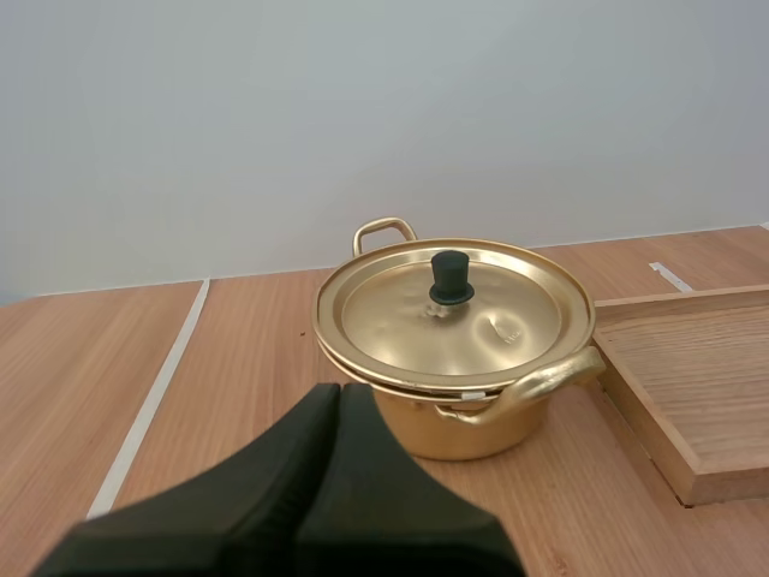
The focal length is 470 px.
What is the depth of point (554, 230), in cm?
50.0
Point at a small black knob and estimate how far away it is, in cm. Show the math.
Position in the image: (451, 277)
Endpoints: (451, 250), (451, 304)
Apparent span = 304 - 250 = 54 px
Real span ≈ 3.2 cm
Distance from the camera = focal length × real span / apparent span = 470 × 3.2 / 54 = 27.9 cm
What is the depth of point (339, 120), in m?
0.421
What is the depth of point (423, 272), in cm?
32.9
